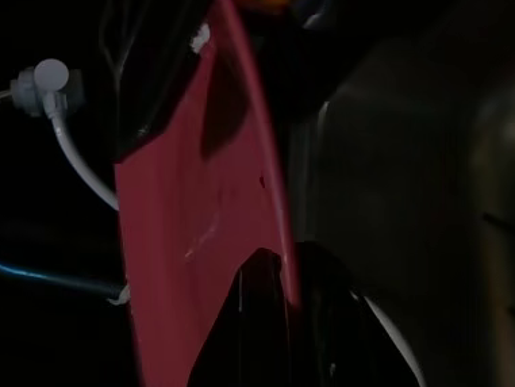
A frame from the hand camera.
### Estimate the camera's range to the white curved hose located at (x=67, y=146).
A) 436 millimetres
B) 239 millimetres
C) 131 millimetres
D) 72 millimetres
A)

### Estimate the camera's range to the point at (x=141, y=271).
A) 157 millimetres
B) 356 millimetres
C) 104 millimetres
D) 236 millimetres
D)

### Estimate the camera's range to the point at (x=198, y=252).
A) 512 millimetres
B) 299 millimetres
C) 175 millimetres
C)

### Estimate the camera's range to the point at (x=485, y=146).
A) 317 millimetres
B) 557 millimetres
B)

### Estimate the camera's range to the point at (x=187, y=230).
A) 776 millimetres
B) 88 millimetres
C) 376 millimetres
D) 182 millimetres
D)

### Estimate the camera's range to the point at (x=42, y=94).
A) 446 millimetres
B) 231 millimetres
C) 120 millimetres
A)

